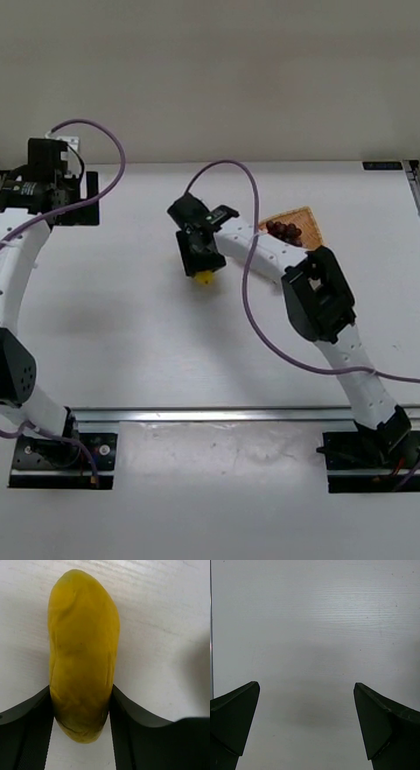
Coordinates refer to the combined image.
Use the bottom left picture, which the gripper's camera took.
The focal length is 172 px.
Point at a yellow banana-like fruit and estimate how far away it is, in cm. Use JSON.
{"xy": [83, 647], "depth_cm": 9.5}
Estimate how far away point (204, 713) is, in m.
0.168
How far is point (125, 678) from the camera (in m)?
0.151
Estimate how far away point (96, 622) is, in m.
0.092
